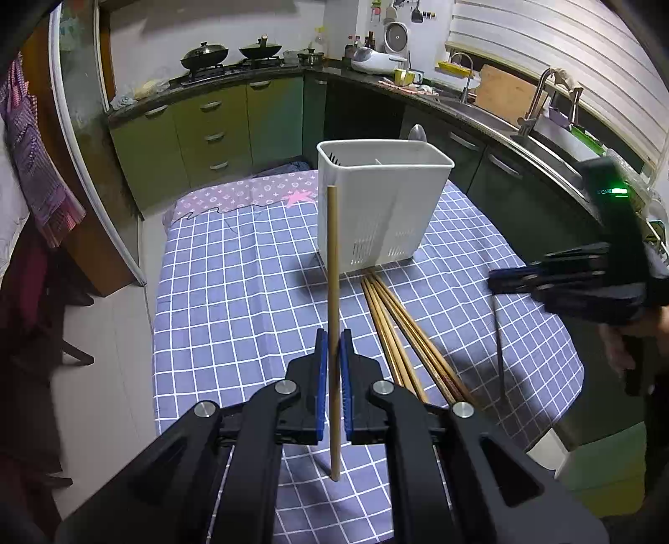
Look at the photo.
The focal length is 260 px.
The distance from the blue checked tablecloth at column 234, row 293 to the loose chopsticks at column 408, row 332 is 221 mm.
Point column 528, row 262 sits 733 mm from the camera.
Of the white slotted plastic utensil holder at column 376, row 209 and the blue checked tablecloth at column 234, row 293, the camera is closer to the white slotted plastic utensil holder.
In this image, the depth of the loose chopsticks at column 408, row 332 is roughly 292 mm.
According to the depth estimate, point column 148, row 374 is 856 mm from the camera.
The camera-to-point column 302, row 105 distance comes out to 1533 mm.
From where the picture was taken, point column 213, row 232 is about 379 mm away.
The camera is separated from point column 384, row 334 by 289 mm.
